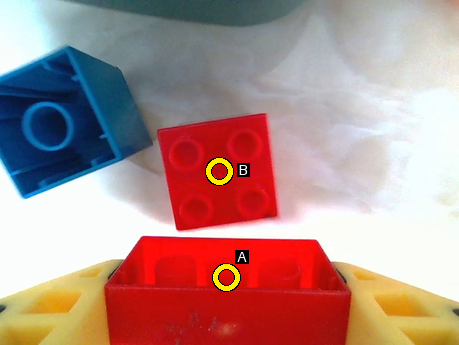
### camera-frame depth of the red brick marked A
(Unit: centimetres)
Roughly 9 cm from the viewpoint.

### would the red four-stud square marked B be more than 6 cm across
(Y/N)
N

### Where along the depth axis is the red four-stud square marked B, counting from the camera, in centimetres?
The red four-stud square marked B sits about 8 cm away.

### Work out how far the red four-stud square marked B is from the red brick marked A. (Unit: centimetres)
Approximately 3 cm.

